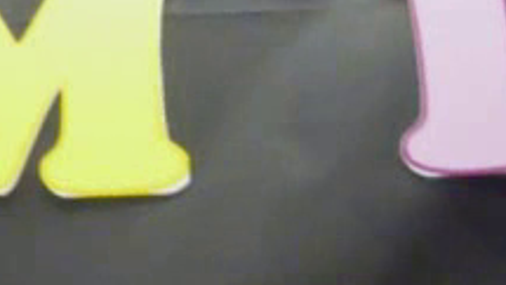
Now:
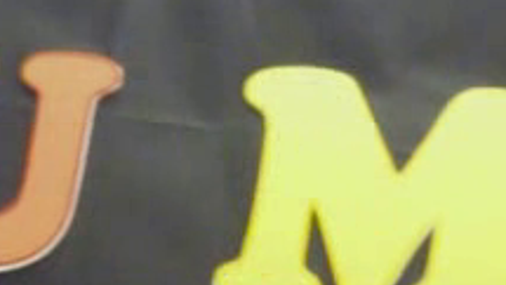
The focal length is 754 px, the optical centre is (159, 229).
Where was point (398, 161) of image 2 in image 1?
[17, 31]
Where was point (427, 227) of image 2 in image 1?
[53, 90]
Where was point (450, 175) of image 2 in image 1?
[71, 35]
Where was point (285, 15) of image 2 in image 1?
out of view
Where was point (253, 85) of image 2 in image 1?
out of view
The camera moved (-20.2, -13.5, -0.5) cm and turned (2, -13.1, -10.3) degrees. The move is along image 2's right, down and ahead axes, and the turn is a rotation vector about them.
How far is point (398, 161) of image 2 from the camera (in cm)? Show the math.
In image 1: (17, 31)
Lens distortion: too large to triangulate
Estimated depth ≈ 80.5 cm
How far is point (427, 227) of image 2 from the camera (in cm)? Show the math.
In image 1: (53, 90)
Lens distortion: too large to triangulate
Estimated depth ≈ 78.6 cm
